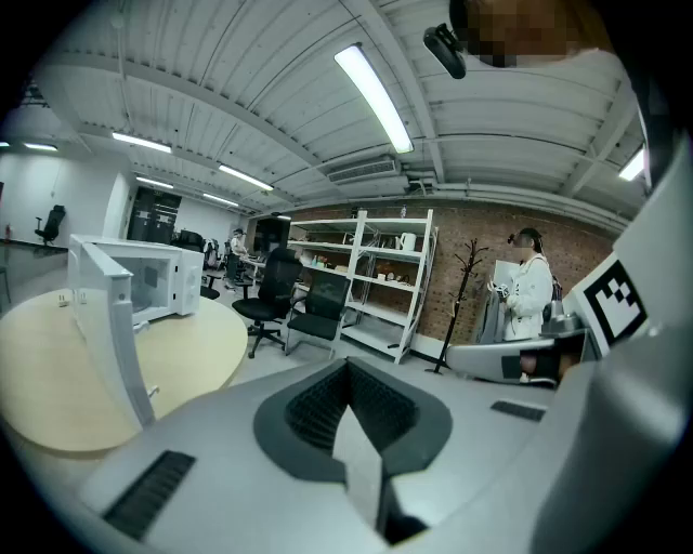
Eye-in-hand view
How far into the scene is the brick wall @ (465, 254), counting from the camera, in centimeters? 221.0 cm.
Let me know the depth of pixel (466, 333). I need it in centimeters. I'd say 207.1 cm.
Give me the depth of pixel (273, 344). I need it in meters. Depth: 1.868 m.
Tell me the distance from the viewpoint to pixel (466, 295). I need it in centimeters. The depth is 215.3 cm.
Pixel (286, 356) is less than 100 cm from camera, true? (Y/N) N
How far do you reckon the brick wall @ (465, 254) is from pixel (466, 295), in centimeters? I'd say 63.9 cm.
